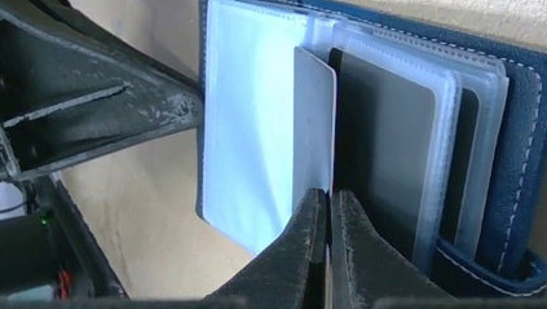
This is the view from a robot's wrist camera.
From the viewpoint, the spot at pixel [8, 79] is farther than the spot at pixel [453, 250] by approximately 10.5 centimeters.
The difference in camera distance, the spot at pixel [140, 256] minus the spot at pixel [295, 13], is 19.4 centimeters.
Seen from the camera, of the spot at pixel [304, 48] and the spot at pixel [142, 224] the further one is the spot at pixel [142, 224].
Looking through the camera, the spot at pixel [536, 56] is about 11.0 centimeters away.
